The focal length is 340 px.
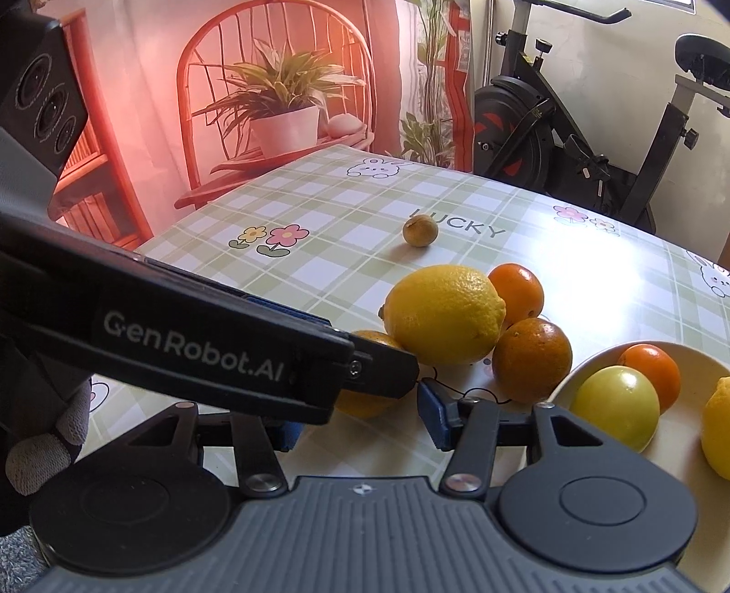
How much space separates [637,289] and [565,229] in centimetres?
9.9

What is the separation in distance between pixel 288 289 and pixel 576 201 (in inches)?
39.42

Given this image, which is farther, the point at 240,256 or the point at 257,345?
the point at 240,256

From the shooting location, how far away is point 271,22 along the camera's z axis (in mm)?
452

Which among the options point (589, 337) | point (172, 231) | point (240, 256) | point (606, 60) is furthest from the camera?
point (606, 60)

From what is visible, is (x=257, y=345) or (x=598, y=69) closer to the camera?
(x=257, y=345)

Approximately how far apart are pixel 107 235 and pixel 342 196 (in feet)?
1.467

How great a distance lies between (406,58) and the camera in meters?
0.671

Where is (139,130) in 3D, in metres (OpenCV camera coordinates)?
(-0.378, -0.290, 0.433)

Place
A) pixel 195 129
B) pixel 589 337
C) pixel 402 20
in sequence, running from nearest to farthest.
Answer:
pixel 589 337 → pixel 195 129 → pixel 402 20

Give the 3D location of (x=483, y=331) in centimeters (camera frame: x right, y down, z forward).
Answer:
(5.7, 1.4, 15.4)

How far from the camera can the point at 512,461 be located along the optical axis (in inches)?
5.41

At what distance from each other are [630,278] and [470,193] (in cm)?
19.7

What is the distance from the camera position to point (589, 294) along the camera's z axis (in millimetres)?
216

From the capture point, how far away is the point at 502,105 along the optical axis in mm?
944

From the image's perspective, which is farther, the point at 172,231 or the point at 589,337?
the point at 172,231

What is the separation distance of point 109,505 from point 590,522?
0.277ft

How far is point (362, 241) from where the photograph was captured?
0.295 metres

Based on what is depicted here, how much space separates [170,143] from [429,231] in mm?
499

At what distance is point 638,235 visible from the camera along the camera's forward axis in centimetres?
27.5

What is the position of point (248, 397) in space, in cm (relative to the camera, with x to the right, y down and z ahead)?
(-2.4, 2.0, 6.7)

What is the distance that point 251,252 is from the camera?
30.0 centimetres

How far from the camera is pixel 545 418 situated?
7.7 cm
